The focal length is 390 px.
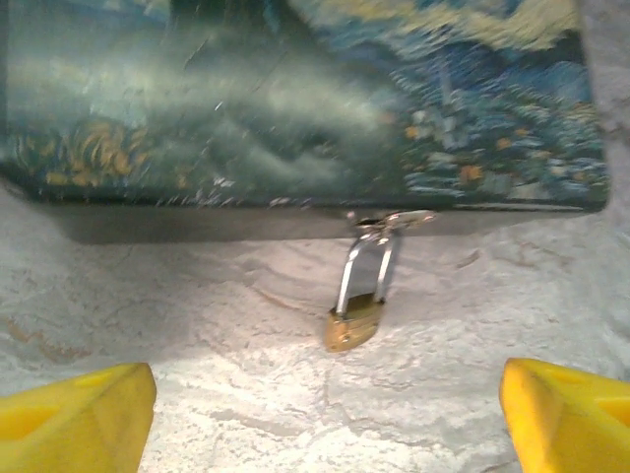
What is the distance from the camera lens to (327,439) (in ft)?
0.638

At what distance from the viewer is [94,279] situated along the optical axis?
16.0 centimetres

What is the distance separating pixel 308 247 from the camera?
0.676ft

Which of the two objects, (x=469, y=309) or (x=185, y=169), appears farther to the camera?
(x=469, y=309)

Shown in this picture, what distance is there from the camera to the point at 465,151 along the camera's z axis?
0.146 meters

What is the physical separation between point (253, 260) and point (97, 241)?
2.69 inches

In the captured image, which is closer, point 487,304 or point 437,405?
point 437,405

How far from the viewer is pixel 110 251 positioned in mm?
165

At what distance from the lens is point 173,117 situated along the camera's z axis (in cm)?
10.0

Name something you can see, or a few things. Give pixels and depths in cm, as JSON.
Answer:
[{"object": "table", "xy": [197, 326], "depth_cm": 17.6}]

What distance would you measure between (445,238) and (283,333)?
0.404 feet

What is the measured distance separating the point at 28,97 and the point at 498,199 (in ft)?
0.496

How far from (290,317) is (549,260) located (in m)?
0.215

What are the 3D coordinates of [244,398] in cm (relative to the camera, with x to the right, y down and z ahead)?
(-3.5, 7.5, 18.0)

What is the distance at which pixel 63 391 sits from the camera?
0.243 feet

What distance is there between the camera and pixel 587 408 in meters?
0.067

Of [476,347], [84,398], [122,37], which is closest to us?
[84,398]

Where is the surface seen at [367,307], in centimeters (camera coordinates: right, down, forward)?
(2.3, 3.4, 18.8)
